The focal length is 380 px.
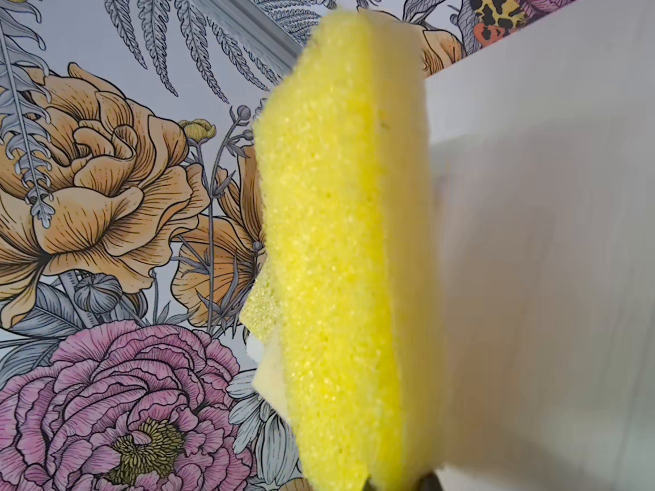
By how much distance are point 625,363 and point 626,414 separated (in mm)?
12

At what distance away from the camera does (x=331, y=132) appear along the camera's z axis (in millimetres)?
89

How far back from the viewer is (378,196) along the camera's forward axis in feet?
0.26

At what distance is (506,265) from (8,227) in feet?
1.97

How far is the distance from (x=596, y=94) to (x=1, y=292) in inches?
25.15

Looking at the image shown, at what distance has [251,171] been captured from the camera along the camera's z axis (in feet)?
2.13

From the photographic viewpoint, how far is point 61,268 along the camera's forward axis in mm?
559

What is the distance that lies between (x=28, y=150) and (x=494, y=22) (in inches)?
22.19

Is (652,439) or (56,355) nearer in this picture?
(652,439)

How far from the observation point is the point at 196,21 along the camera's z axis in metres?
0.61

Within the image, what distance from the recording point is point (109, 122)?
1.886ft

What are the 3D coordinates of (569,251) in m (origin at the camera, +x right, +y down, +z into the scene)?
(0.075, 0.002, 0.107)

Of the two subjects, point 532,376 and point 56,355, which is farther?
point 56,355

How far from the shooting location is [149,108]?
592 millimetres

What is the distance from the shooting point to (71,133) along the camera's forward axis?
1.834ft

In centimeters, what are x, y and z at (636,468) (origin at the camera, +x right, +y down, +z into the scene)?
(6.9, 4.6, 7.0)

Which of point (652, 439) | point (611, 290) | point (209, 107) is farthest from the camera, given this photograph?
point (209, 107)

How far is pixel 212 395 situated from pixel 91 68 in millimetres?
452

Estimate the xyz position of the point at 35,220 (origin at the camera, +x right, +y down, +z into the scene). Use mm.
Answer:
(-346, -26, 548)

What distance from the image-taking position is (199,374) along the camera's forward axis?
0.63 m

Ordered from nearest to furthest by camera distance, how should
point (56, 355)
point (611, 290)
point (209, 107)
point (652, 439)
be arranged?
point (652, 439), point (611, 290), point (56, 355), point (209, 107)

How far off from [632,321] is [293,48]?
647 mm

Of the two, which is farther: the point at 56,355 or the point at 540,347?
the point at 56,355
